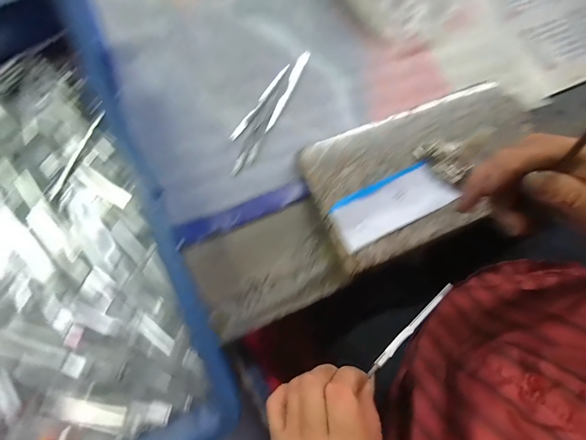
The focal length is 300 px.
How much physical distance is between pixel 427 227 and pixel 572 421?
163mm

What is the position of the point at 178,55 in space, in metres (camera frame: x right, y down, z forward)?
(-0.136, -0.195, 0.350)

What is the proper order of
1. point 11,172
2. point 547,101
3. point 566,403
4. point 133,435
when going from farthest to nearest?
1. point 547,101
2. point 11,172
3. point 133,435
4. point 566,403

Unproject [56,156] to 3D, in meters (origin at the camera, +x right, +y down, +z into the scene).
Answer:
(-0.237, -0.063, 0.297)

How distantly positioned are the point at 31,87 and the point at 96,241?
0.601 ft

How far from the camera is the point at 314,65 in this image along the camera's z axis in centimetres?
35.0

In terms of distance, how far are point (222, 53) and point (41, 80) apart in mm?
193

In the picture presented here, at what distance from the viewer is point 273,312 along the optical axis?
0.298 metres

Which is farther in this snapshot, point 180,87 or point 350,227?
point 180,87

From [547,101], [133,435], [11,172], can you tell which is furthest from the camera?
[547,101]

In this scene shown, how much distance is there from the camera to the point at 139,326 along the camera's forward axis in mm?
268

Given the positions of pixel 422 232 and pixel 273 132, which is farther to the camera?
pixel 273 132

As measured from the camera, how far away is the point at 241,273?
0.304 m

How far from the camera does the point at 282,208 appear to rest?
0.313 m

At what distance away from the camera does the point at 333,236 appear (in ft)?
0.920

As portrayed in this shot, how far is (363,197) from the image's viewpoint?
287mm

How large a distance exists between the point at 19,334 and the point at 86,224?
0.358ft

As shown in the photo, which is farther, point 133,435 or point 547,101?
point 547,101

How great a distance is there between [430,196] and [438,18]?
0.726 ft

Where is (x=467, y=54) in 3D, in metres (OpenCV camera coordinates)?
(0.208, -0.198, 0.354)

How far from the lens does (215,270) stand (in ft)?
0.978

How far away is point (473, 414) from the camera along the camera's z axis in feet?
0.755

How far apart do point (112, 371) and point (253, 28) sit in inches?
15.57
